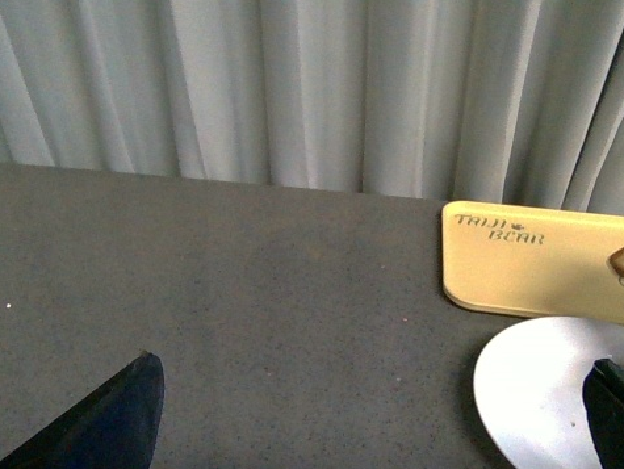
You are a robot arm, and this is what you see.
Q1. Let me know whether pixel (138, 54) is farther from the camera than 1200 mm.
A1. no

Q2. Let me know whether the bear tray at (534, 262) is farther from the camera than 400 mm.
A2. yes

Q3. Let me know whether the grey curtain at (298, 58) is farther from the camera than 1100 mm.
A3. no

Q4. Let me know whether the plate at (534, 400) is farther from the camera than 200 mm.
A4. yes

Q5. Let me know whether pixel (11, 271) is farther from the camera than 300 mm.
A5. yes

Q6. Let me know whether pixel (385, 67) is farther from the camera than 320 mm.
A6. yes

